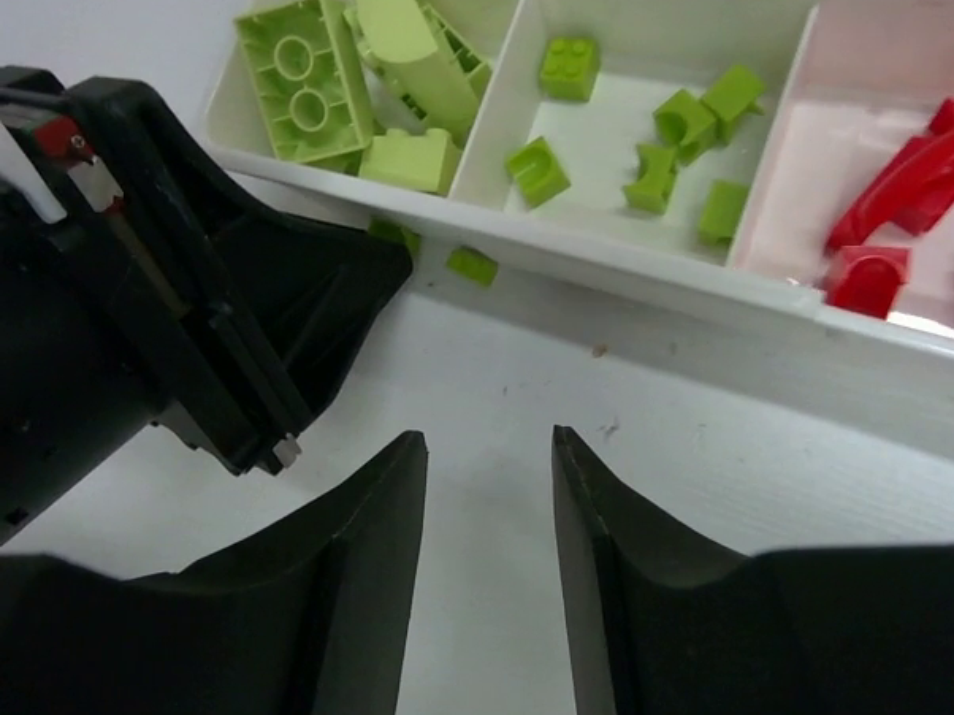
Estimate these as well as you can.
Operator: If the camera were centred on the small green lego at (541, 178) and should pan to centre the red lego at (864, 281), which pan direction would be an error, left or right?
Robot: left
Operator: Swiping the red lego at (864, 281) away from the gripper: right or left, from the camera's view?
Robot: right
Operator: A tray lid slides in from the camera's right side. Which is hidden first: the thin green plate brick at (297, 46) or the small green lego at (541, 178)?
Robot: the small green lego
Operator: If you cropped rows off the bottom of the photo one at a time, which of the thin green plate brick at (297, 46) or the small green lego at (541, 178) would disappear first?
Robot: the small green lego
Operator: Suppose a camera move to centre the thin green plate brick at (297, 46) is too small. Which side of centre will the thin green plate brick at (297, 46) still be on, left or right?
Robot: left
